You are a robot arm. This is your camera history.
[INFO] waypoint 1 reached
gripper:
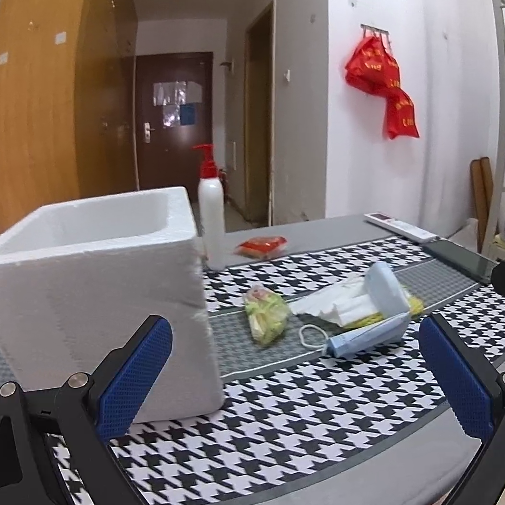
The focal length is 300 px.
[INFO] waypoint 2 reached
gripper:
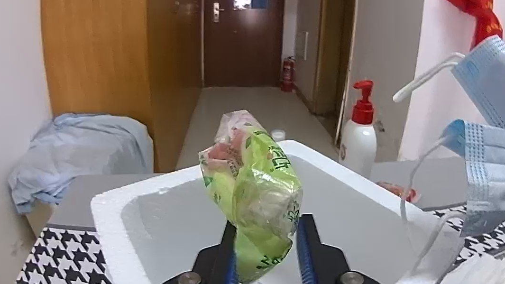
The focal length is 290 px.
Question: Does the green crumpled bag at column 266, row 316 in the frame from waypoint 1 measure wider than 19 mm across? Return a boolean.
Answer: True

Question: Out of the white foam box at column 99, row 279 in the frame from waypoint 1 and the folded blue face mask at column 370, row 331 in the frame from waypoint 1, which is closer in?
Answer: Closer: the white foam box

